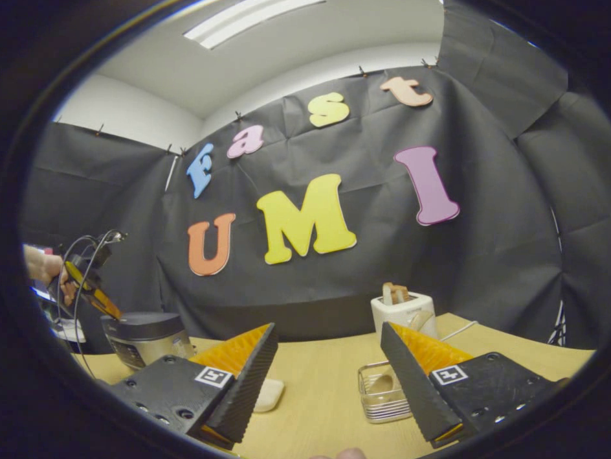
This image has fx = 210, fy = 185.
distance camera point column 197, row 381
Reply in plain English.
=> It's roughly 6cm from the lens.
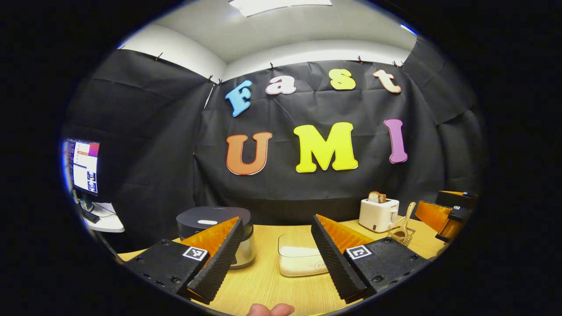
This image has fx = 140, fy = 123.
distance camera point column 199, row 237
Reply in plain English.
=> It's roughly 9cm from the lens.
